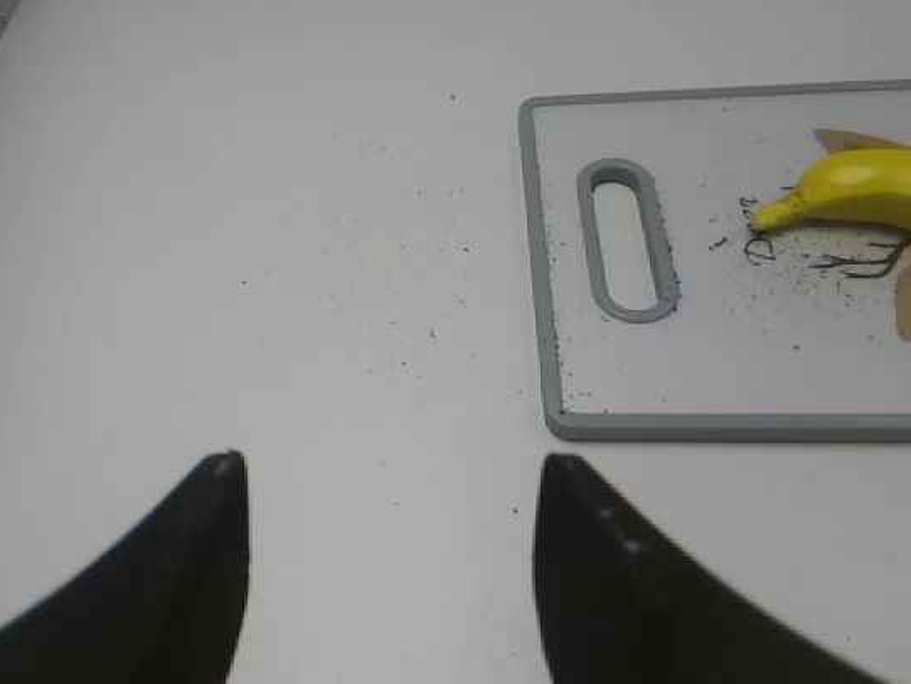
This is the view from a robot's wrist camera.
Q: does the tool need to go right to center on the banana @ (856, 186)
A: Yes.
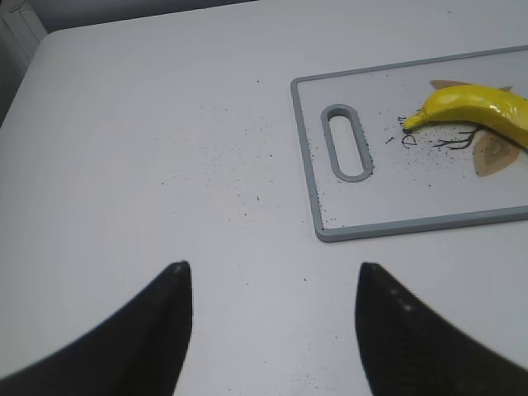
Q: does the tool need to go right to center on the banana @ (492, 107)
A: Yes.
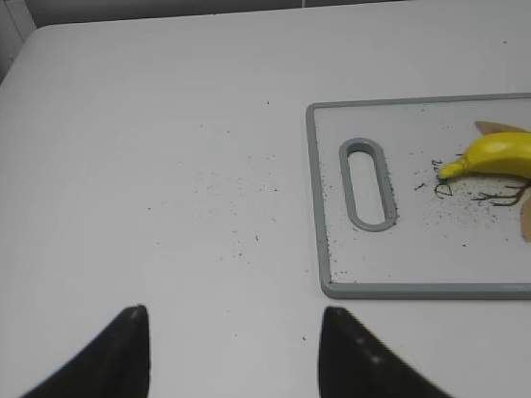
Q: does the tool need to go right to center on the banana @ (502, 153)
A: Yes.
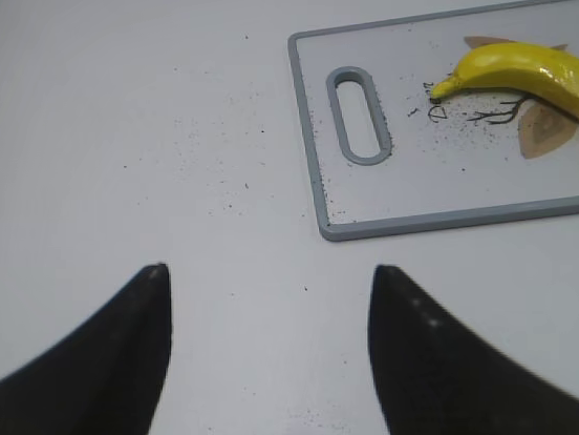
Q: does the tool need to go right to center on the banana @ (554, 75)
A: Yes.
